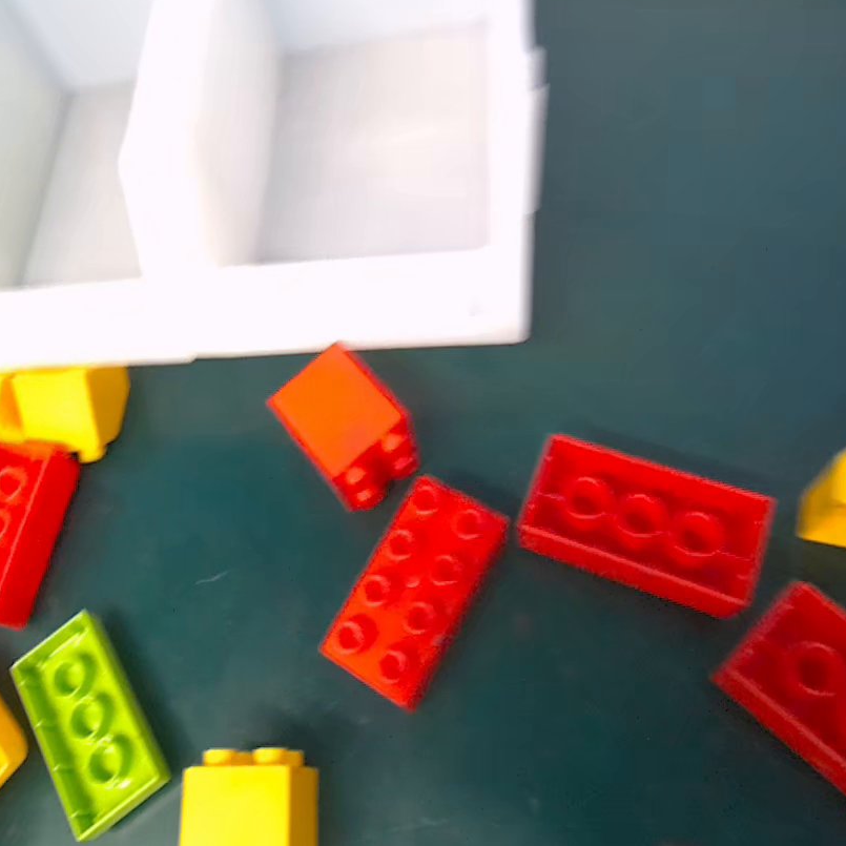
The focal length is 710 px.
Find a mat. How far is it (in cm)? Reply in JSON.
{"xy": [743, 183], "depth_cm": 26.6}
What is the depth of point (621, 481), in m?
0.222
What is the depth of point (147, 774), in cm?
23.6
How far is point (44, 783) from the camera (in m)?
0.253
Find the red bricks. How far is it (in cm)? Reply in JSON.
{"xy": [414, 590], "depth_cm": 22.4}
